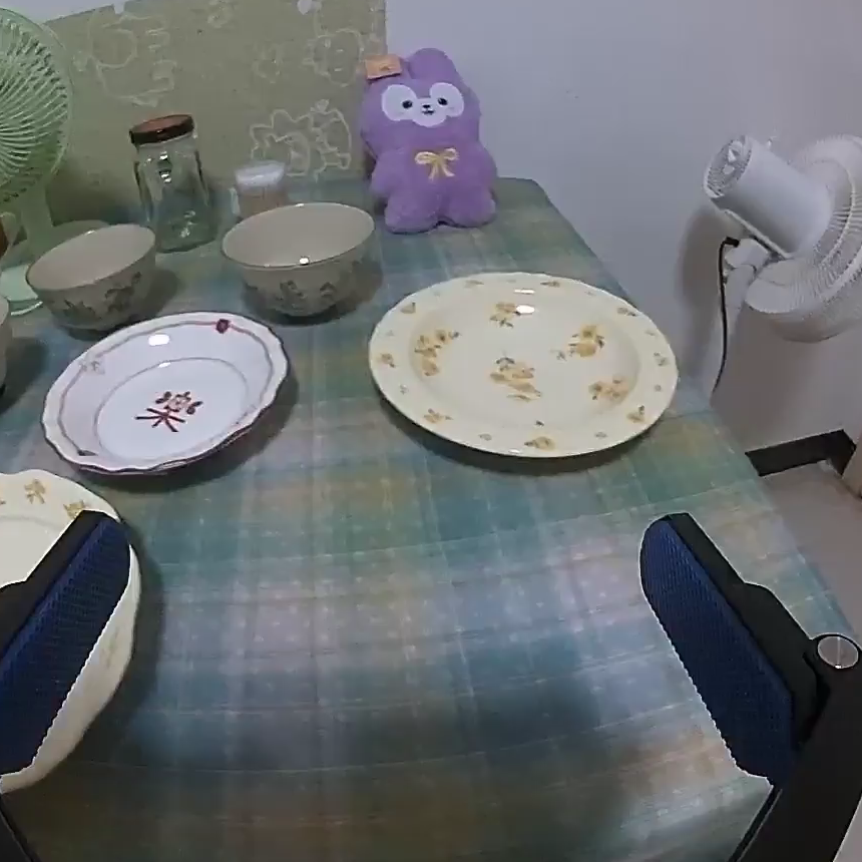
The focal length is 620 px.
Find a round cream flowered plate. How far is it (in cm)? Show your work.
Location: (535, 366)
Edge pixels: (370, 356), (676, 373)
Span in pixels = √((676 - 370)² + (373 - 356)²) = 306 px
Physical span ≈ 20.4 cm
Distance from the camera = focal length × physical span / span in pixels = 620 × 20.4 / 306 = 41.3 cm
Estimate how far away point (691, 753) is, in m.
0.20
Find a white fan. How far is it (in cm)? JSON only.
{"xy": [825, 217], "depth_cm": 61.0}
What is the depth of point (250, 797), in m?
0.20
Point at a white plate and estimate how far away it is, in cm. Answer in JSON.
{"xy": [162, 394], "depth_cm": 43.4}
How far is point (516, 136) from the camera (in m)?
0.76
